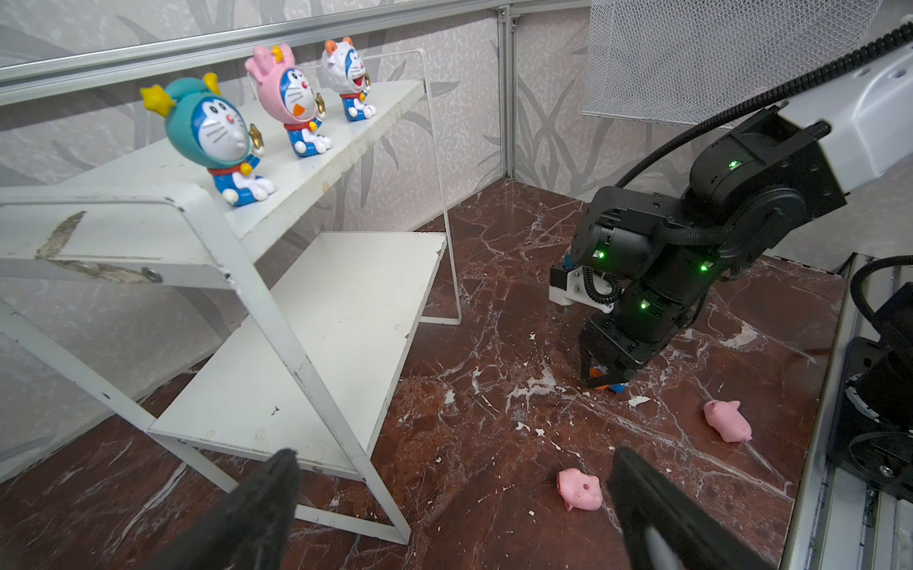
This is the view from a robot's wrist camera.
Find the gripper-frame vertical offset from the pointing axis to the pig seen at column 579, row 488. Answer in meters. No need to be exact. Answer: down: 0.23 m
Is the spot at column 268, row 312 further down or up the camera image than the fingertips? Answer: up
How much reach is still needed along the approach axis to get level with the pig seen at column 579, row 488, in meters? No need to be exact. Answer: 0.14 m
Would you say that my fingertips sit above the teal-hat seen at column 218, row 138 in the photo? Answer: no
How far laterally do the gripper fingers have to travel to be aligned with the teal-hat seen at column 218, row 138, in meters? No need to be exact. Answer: left: 0.09 m
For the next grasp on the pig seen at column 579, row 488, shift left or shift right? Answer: right
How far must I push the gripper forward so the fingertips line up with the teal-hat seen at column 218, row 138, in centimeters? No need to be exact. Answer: 8 cm
